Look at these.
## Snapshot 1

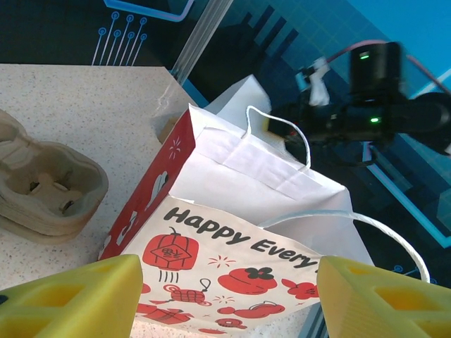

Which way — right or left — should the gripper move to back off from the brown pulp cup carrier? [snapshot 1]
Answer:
right
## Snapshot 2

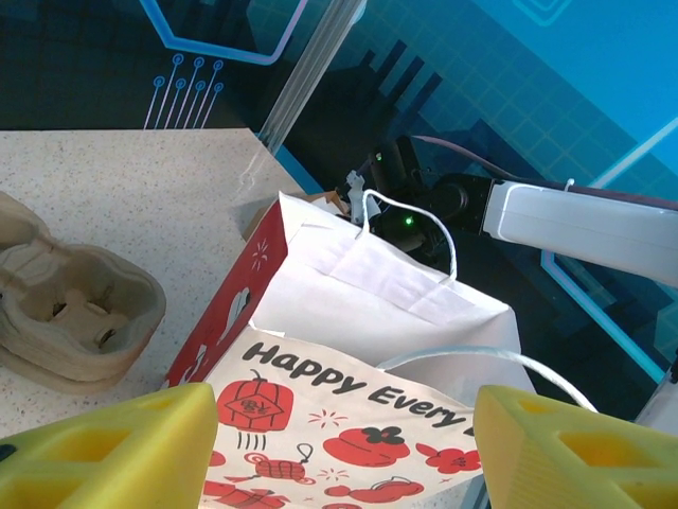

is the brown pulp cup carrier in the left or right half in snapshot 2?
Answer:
left
